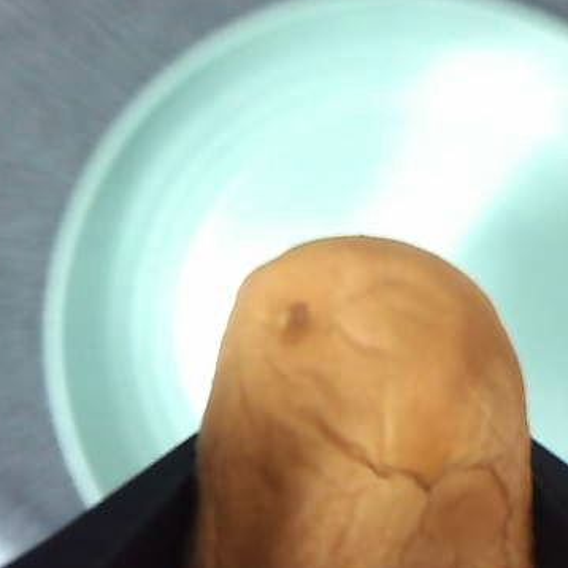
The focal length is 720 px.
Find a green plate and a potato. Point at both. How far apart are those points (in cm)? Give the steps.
Green plate: pixel (448, 119), depth ≈ 22.2 cm
Potato: pixel (364, 530), depth ≈ 8.2 cm
Offset in the image plane ≈ 8.4 cm
Depth offset = 22.2 - 8.2 = 14.0 cm
Distance = sqrt(offset in the image plane^2 + depth offset^2) = sqrt(8.4^2 + 14.0^2) = 16.3 cm
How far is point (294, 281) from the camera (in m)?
0.09
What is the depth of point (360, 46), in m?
0.22
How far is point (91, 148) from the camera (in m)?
0.23
